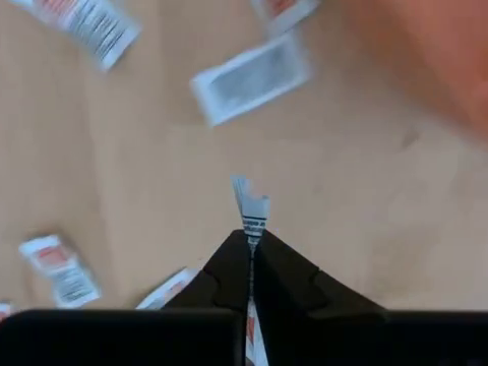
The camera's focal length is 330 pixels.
the small white packet near (268, 70), width
A. 16 mm
B. 31 mm
C. 60 mm
B.
What's the span of the small white packet near (268, 70) along its longest direction?
A. 32 mm
B. 15 mm
C. 66 mm
C.
The small white packet near (268, 70) — depth?
A. 87 mm
B. 189 mm
B.
